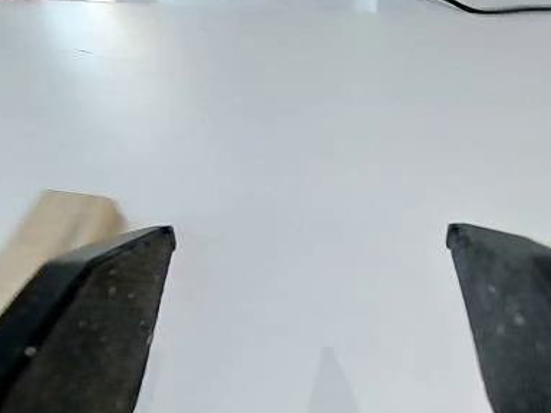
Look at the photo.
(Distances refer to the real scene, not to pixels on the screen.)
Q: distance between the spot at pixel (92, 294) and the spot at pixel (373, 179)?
Around 176 mm.
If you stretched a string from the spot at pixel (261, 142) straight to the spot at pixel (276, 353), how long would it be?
Roughly 144 mm in a straight line.
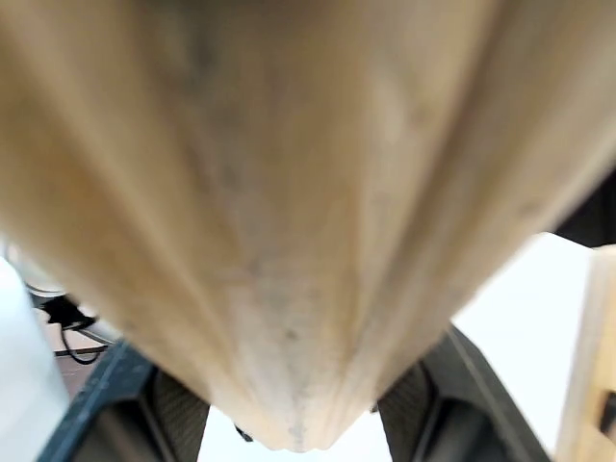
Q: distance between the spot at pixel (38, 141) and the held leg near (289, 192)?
Around 65 mm.
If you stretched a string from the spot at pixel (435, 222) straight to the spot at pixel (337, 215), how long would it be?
Roughly 23 mm in a straight line.
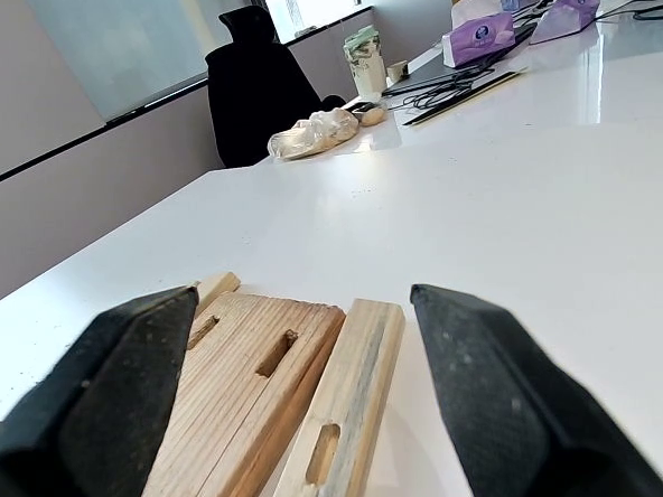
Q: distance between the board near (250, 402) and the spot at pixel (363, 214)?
Around 255 mm.
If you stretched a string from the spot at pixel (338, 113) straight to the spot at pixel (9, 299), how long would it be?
Roughly 738 mm in a straight line.
